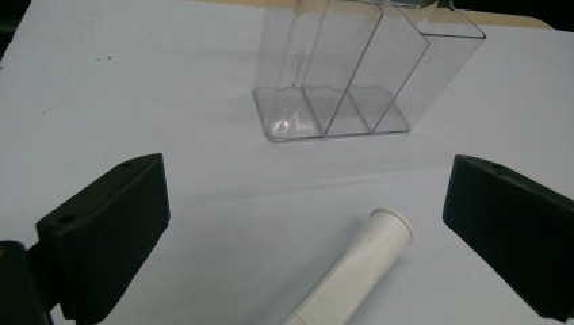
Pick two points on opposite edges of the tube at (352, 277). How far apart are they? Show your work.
Physical size ≈ 2.2 cm
Edges: (335, 264), (370, 292)
Size in the image = √((370 − 335)² + (292 − 264)²) = 45 px
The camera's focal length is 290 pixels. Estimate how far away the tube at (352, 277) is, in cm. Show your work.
Distance from the camera = focal length × physical size / size in the image = 290 × 2.2 / 45 = 14.2 cm
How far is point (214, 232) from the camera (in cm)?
16.1
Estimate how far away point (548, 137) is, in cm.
28.6
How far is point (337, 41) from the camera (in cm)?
16.0
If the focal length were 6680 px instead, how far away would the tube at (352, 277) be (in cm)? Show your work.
Distance from the camera = focal length × physical size / size in the image = 6680 × 2.2 / 45 = 326.6 cm
